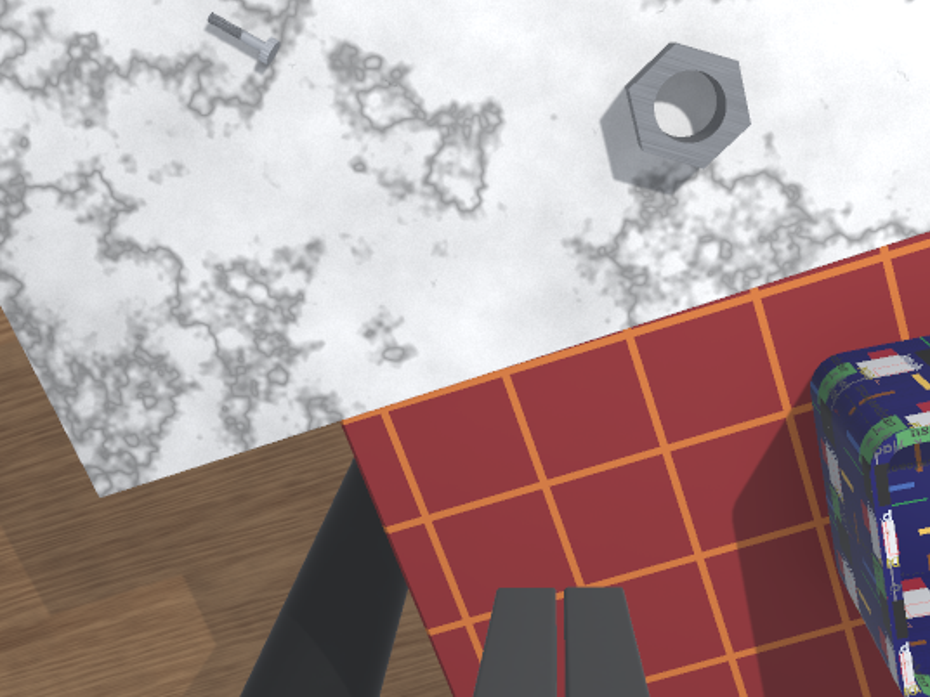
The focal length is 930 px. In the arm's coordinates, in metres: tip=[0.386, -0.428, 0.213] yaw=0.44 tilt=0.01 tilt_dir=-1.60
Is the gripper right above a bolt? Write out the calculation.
Bolt: at (248, 39)
Where the gripper would land: (557, 199)
Error right in the picture ≈ -0.108 m
Error up in the picture ≈ 0.059 m
Picture right, in the arm's axes = (cos(yaw), sin(yaw)) = (cos(0.44), sin(0.44)) = (0.905, 0.426)
Picture up, in the arm's axes = (-sin(yaw), cos(yaw)) = (-0.426, 0.905)
Move = error right × picture right + error up × picture up = -0.108 × (0.905, 0.426) + 0.059 × (-0.426, 0.905) = (-0.123, 0.007) m
Target = tip + move = (0.386, -0.428) + (-0.123, 0.007) = (0.263, -0.421) m
Length of the move = √((-0.123)² + 0.007²) = 0.123 m
Lined up (within 0.02 m)? 0.123 ≥ 0.02, so no
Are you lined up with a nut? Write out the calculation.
Nut: at (720, 122)
Where the gripper would land: (557, 199)
Error right in the picture ≈ 0.057 m
Error up in the picture ≈ 0.030 m
Picture right, in the arm's axes = (cos(yaw), sin(yaw)) = (cos(0.44), sin(0.44)) = (0.905, 0.426)
Picture up, in the arm's axes = (-sin(yaw), cos(yaw)) = (-0.426, 0.905)
Move = error right × picture right + error up × picture up = 0.057 × (0.905, 0.426) + 0.030 × (-0.426, 0.905) = (0.039, 0.051) m
Target = tip + move = (0.386, -0.428) + (0.039, 0.051) = (0.425, -0.377) m
Length of the move = √(0.039² + 0.051²) = 0.064 m
Lined up (within 0.02 m)? 0.064 ≥ 0.02, so no
